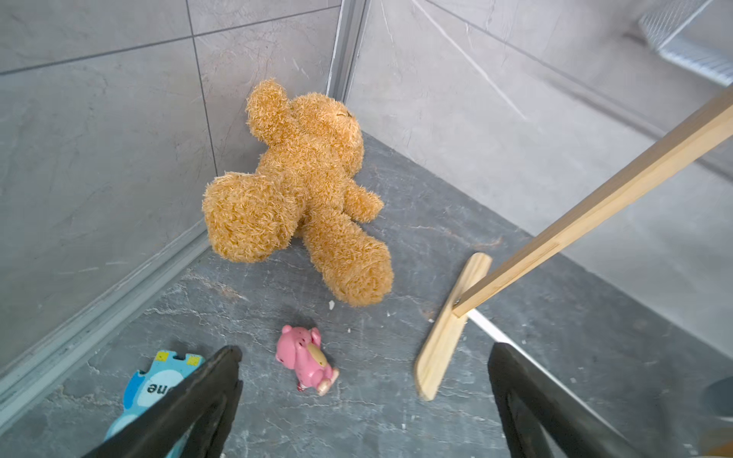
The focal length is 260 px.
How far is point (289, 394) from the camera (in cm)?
24.4
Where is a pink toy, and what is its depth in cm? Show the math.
Pixel: (299, 353)
Edges: (284, 326), (328, 389)
Span in the image = √((328 − 284)² + (389 − 326)²) = 77 px
Actual span ≈ 6.8 cm
Distance from the camera = focal length × actual span ÷ span in the image = 260 × 6.8 ÷ 77 = 23.0 cm
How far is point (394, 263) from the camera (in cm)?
36.6
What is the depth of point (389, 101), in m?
0.493
